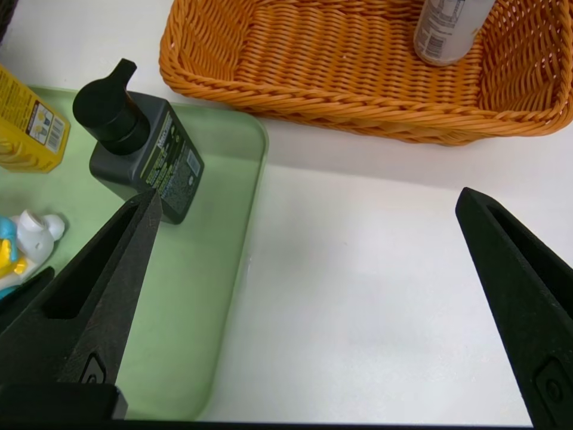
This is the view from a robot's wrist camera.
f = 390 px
**Question:** How far back from the lens is the surface at <163, 192>?
(a) 19.2 inches
(b) 57.4 inches
(c) 11.1 inches
(d) 33.2 inches
**Answer:** c

**Question:** What's the 3D distance the surface at <429, 347> to the surface at <295, 244>?
(a) 5.1 inches
(b) 2.9 inches
**Answer:** a

**Question:** Can you measure the surface at <442, 162> to the surface at <163, 192>?
(a) 9.4 inches
(b) 20.8 inches
(c) 6.3 inches
(d) 14.0 inches
**Answer:** a

**Question:** Distance from the surface at <264, 323> to the surface at <126, 294>?
(a) 15.5 inches
(b) 9.0 inches
**Answer:** b

**Question:** The surface at <331, 347> is how far from the camera?
(a) 11.8 inches
(b) 25.4 inches
**Answer:** a

**Question:** How far away does the surface at <126, 294> sit from the point where this was shot?
(a) 7.6 inches
(b) 2.4 inches
(c) 5.2 inches
(d) 3.5 inches
**Answer:** d

